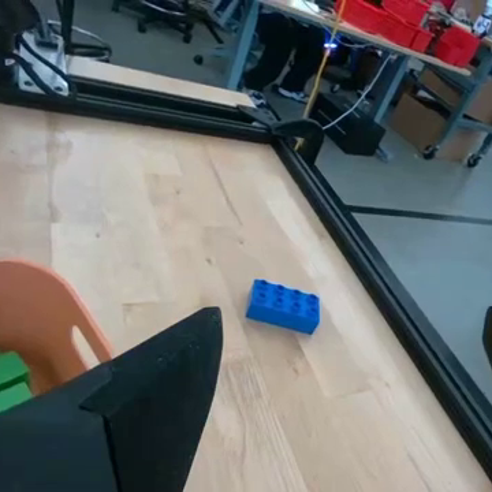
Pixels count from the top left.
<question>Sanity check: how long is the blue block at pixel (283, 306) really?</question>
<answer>6.1 cm</answer>
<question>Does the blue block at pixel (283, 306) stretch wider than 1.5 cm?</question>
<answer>Yep</answer>
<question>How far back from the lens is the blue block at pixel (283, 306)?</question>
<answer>38.5 cm</answer>
